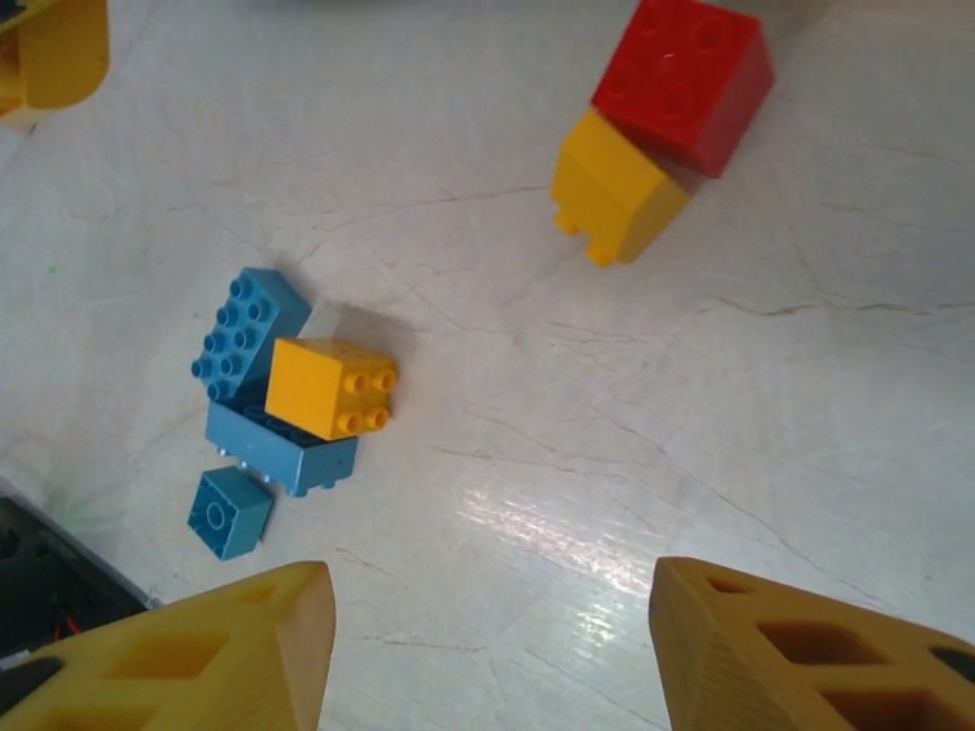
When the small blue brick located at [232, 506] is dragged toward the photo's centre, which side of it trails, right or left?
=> left
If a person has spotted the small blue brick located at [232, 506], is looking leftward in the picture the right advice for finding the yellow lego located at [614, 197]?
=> no
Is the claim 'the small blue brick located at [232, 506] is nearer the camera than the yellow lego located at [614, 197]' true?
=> no
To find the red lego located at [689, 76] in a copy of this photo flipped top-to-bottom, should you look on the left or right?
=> right
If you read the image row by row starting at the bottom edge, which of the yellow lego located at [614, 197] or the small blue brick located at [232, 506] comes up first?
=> the small blue brick
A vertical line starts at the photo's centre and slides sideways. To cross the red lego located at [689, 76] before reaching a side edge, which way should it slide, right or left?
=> right
